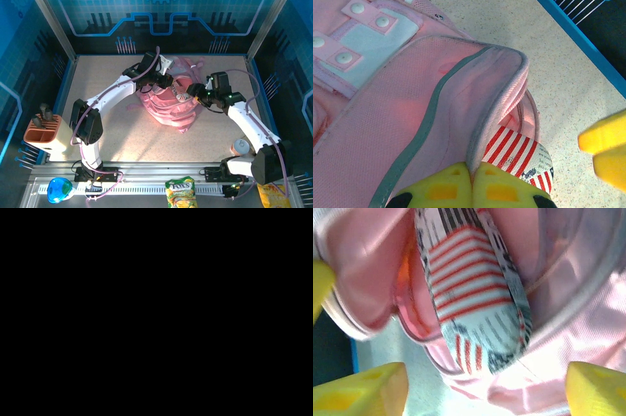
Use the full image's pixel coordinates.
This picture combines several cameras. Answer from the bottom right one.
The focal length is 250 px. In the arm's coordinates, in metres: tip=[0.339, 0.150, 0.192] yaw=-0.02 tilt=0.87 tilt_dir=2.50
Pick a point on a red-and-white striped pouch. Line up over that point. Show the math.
Red-and-white striped pouch: at (469, 295)
Spot straight below the gripper: (578, 339)
Offset right in the picture ≈ -0.035 m
Offset up in the picture ≈ 0.027 m
Picture right, in the arm's axes = (cos(yaw), sin(yaw)) = (cos(-0.02), sin(-0.02)) = (1.000, -0.020)
Picture up, in the arm's axes = (-sin(yaw), cos(yaw)) = (0.020, 1.000)
Move = offset right · picture right + offset up · picture up = -0.035 · (1.000, -0.020) + 0.027 · (0.020, 1.000) = (-0.034, 0.028) m
New position = tip + move = (0.339, 0.150) + (-0.034, 0.028) = (0.305, 0.178) m
Distance to move = √((-0.034)² + 0.028²) = 0.044 m
Lined up before moving (within 0.02 m)? 0.044 ≥ 0.02, so no
